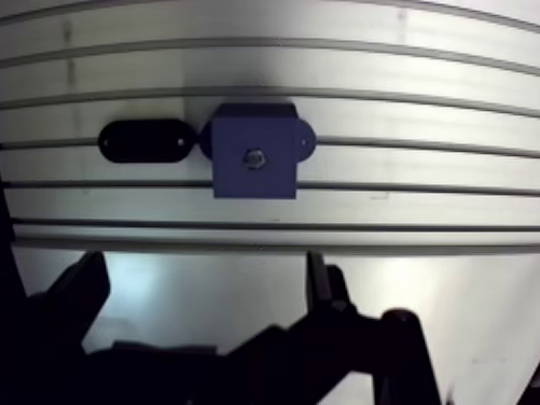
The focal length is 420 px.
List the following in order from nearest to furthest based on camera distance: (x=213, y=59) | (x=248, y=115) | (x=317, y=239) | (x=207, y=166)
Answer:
(x=248, y=115) → (x=213, y=59) → (x=207, y=166) → (x=317, y=239)

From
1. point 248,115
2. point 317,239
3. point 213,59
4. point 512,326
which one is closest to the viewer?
point 248,115

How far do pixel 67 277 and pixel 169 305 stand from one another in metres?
0.373

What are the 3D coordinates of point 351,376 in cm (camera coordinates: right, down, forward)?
(11.7, 24.9, 54.7)

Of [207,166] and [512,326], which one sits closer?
[207,166]

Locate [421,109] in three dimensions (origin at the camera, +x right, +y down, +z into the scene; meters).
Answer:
(0.159, -0.099, 0.406)

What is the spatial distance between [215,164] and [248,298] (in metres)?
0.202

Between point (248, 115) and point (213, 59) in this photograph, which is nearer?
point (248, 115)

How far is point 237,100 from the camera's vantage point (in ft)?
1.339

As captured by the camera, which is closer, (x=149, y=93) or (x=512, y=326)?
(x=149, y=93)

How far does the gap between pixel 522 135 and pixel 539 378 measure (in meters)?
0.449

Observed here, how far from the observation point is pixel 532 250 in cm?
46.5

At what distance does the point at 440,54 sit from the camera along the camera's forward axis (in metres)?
0.388

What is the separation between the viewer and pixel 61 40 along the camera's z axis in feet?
1.236

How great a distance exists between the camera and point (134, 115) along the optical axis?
0.413 metres

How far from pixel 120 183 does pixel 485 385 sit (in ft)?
2.042

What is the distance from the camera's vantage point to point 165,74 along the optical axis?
0.396m

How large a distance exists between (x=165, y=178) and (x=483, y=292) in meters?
0.424

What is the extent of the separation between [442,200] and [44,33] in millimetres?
485

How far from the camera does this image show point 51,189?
44.6 cm

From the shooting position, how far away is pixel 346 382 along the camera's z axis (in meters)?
0.551

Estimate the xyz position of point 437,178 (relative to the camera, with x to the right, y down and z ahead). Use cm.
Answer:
(18.7, -2.8, 43.6)

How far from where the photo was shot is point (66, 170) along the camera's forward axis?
1.431 ft
